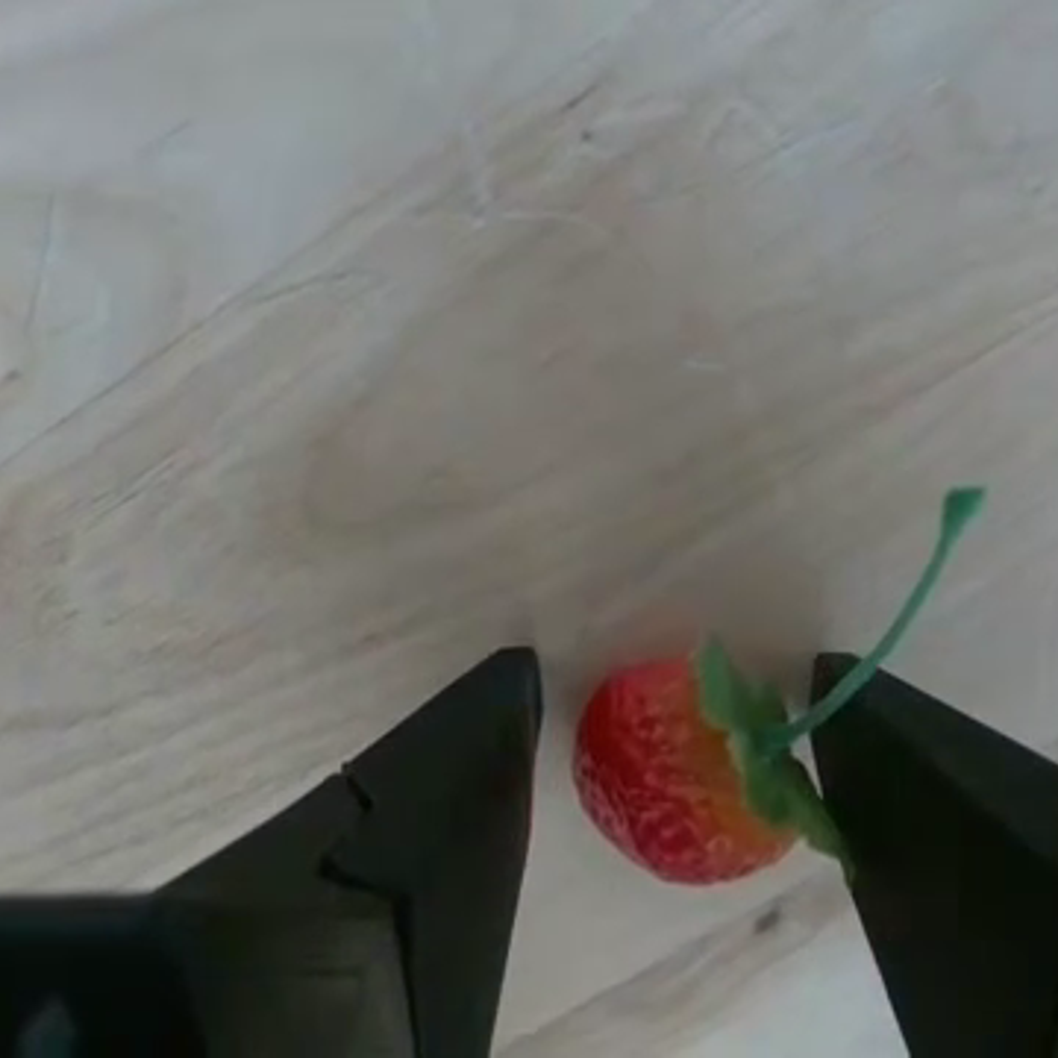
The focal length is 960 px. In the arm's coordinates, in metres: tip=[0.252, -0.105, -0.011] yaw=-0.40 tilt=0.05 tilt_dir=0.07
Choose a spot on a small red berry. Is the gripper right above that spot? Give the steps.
Small red berry: pixel (674, 771)
Where the gripper would land: (677, 702)
Offset right in the image ≈ -0.002 m
Offset up in the image ≈ -0.002 m
Image right, in the arm's axes = (cos(yaw), sin(yaw)) = (cos(-0.40), sin(-0.40)) = (0.921, -0.389)
Image up, in the arm's axes = (-sin(yaw), cos(yaw)) = (0.389, 0.921)
Move = offset right · image right + offset up · image up = -0.002 · (0.921, -0.389) + (-0.002) · (0.389, 0.921) = (-0.003, -0.001) m
New position = tip + move = (0.252, -0.105) + (-0.003, -0.001) = (0.249, -0.106) m
Length of the move = √((-0.003)² + (-0.001)²) = 0.003 m
Lined up (within 0.02 m)? 0.003 < 0.02, so yes
